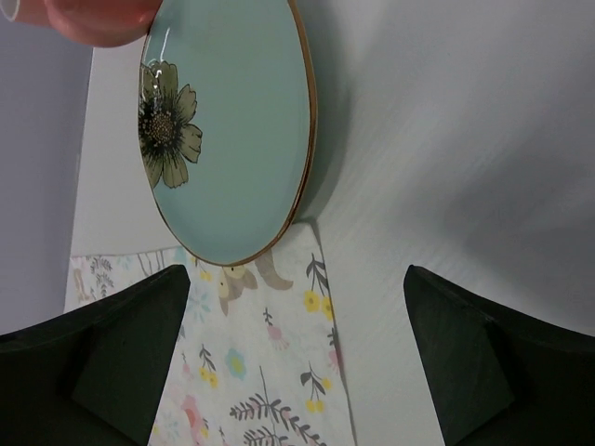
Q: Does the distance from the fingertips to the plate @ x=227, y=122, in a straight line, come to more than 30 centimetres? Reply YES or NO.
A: NO
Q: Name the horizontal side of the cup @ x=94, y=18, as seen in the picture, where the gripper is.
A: right
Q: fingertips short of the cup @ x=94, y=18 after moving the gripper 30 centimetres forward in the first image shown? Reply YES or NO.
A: NO
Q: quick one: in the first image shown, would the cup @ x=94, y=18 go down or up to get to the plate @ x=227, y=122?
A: down
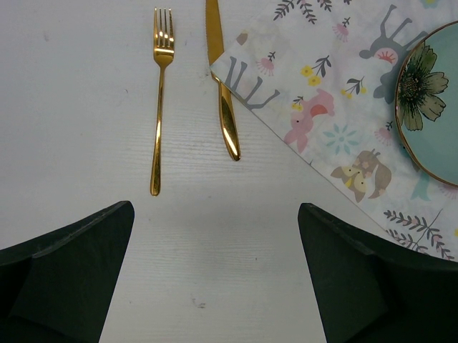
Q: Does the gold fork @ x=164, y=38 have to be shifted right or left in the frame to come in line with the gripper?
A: right
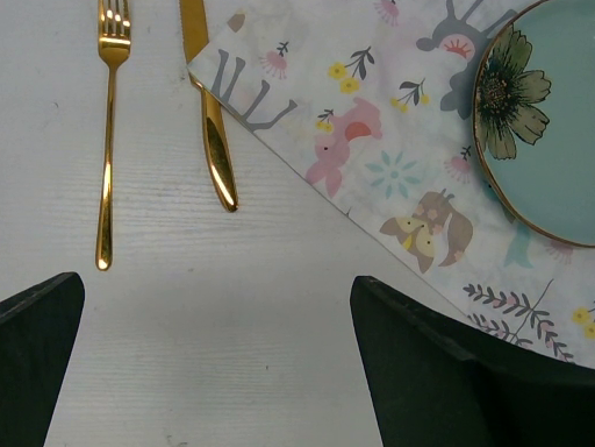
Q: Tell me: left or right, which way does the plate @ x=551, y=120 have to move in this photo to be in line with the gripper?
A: left
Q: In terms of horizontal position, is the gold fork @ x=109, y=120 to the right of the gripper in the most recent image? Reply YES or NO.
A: NO
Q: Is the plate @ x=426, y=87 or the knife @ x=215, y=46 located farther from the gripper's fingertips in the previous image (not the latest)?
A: the plate
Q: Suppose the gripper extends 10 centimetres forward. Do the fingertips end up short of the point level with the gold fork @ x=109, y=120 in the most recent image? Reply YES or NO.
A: YES
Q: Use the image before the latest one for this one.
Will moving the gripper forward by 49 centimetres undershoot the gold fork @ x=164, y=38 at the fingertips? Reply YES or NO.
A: NO
